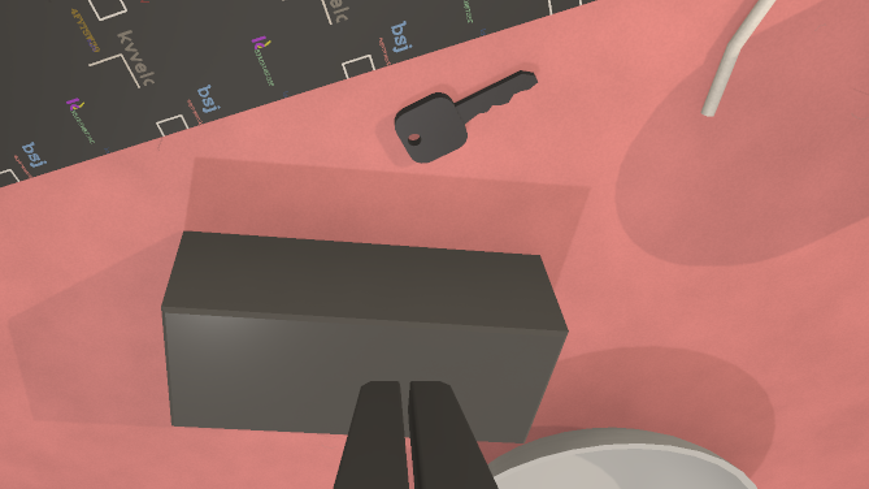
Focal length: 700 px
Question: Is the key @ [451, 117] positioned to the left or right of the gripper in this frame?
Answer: right

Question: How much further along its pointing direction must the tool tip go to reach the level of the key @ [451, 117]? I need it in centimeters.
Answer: 10.1

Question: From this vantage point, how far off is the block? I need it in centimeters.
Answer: 19.9

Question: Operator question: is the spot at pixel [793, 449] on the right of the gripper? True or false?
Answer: true

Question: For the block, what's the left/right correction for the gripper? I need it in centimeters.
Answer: left 0.8

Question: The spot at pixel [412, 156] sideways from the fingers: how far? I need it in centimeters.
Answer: right 1.0

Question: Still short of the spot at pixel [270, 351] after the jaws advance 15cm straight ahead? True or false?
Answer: false

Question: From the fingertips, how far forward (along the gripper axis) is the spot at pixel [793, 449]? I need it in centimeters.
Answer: 10.2

